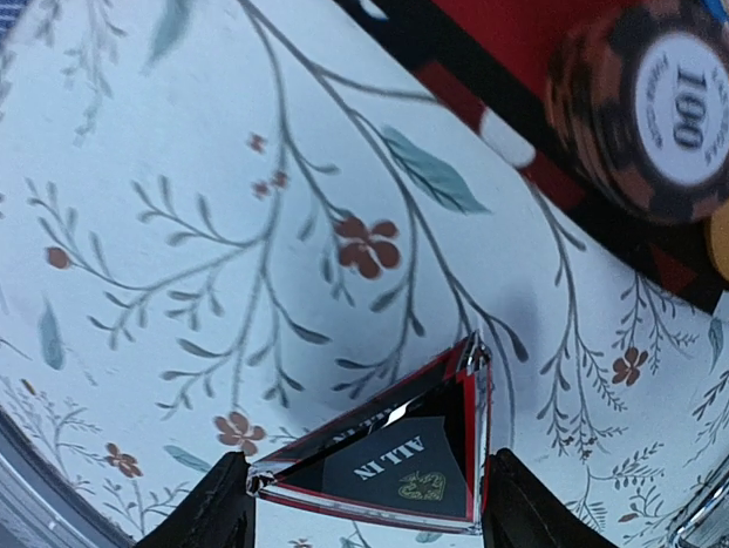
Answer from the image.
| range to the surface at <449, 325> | 10 centimeters. |
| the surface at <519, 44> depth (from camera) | 7 centimeters. |
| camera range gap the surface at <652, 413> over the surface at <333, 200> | 2 centimeters. |
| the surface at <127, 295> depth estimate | 10 centimeters. |
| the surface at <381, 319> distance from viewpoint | 10 centimeters. |
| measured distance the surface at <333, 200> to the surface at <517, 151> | 4 centimeters. |
